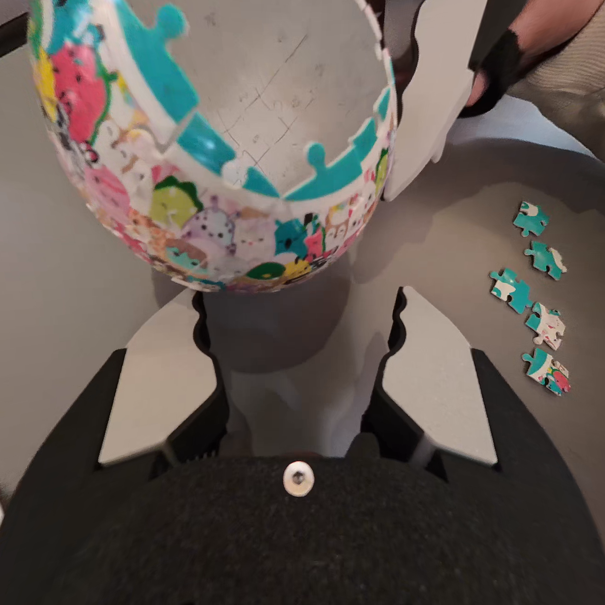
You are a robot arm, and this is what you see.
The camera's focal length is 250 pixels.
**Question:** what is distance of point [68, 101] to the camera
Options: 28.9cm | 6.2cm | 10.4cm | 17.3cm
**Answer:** 6.2cm

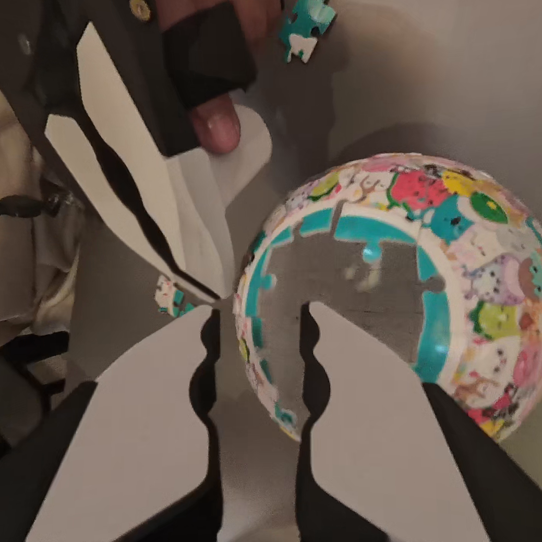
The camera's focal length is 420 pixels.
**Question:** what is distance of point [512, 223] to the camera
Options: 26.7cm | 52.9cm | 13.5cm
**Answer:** 13.5cm

